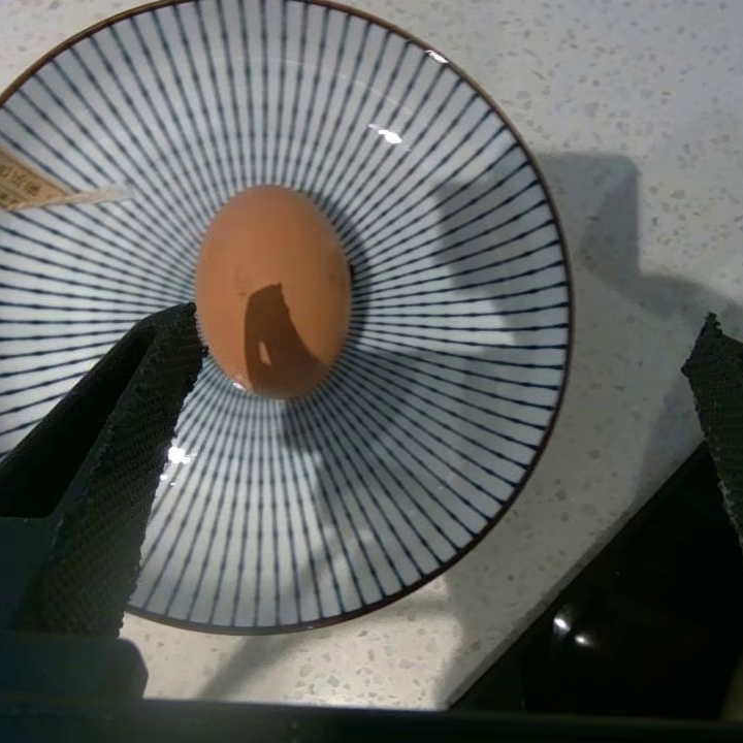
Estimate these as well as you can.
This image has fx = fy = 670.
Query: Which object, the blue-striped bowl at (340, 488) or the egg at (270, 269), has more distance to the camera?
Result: Looks like the blue-striped bowl.
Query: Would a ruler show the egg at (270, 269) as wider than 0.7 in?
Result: Yes.
